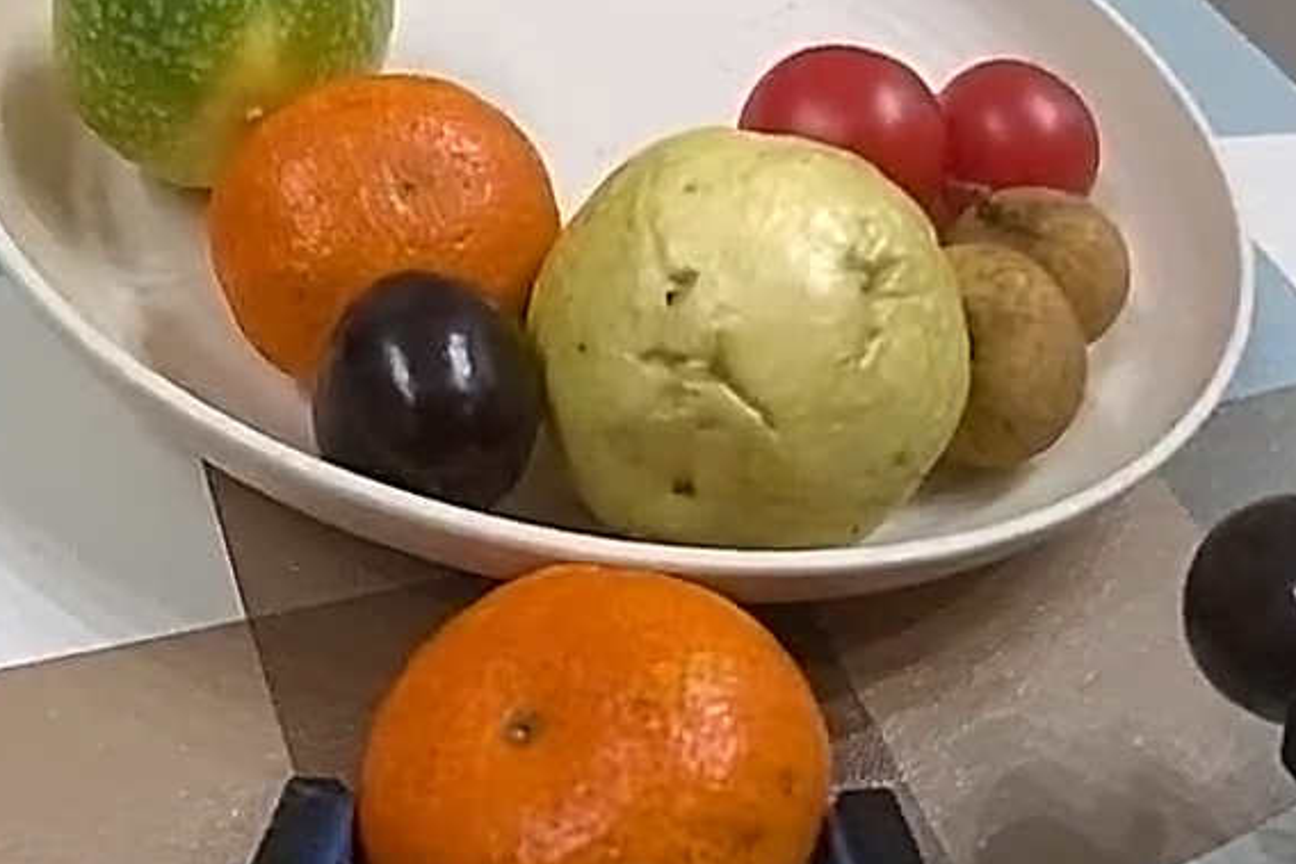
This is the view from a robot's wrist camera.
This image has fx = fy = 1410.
Knock the dark plum into the green-speckled melon-ish fruit @ (217, 5): which way does the green-speckled melon-ish fruit @ (217, 5) go on camera, left or right? Answer: left
If the dark plum were slid straight up to the top edge of the photo, would it still be in the right half? Answer: no
If a gripper meant to grasp the leftmost of the green-speckled melon-ish fruit @ (217, 5) or the pale green guava in the image slipped onto the other one, which did it end up grasping? Answer: the pale green guava
